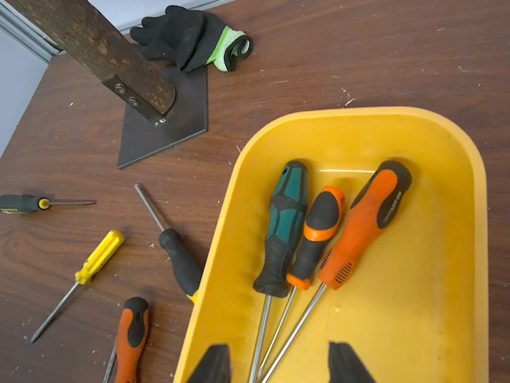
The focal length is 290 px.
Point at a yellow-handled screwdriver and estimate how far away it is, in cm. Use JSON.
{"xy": [113, 239], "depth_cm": 34.1}
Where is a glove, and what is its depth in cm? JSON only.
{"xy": [186, 37], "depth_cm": 41.4}
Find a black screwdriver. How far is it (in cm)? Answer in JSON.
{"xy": [186, 266], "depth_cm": 27.4}
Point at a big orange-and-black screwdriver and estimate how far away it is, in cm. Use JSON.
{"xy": [376, 204], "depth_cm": 21.0}
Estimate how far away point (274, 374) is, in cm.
22.5
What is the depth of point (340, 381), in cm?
7.2
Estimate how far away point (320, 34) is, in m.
0.347
